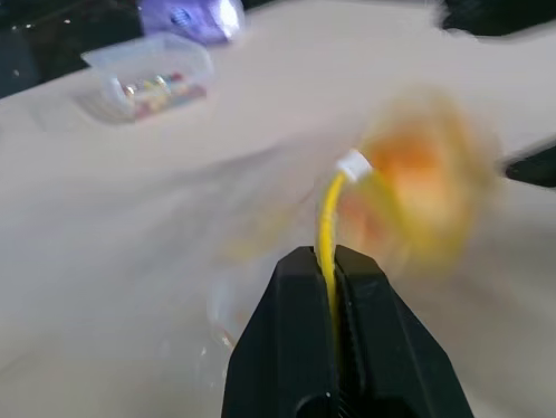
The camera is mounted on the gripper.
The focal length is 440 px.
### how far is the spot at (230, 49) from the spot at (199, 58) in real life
approx. 12.6 cm

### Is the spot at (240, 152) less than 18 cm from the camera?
no

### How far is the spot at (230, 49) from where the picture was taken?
approx. 57.0 cm

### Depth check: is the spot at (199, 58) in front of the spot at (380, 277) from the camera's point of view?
no

